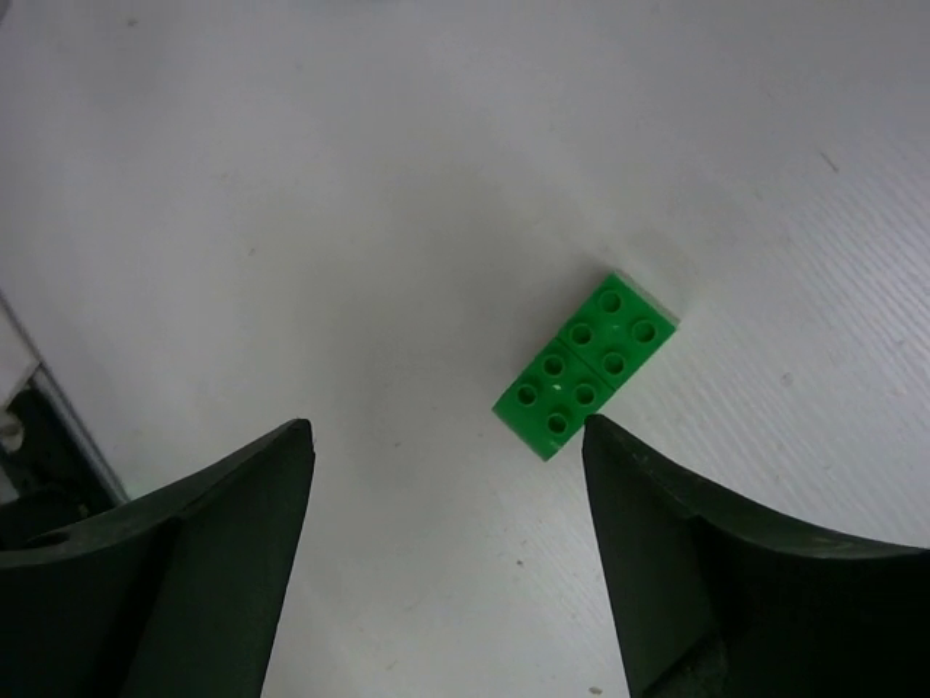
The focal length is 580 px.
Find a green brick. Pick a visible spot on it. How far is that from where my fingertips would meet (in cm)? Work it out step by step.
Where the fingertips would meet: at (447, 427), depth ≈ 14.9 cm
Green brick: at (547, 403), depth ≈ 22.5 cm
Ahead = object depth - fingertip depth = 22.5 - 14.9 = 7.6 cm
Right of the fingertips ≈ 3.6 cm
Down from the fingertips ≈ 0.0 cm
Total distance = sqrt(ahead^2 + right^2 + down^2) = sqrt(7.6^2 + 3.6^2 + 0.0^2) = 8.4 cm
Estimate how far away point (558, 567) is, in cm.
27.4
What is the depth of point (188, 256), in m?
0.33
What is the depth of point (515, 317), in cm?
26.4
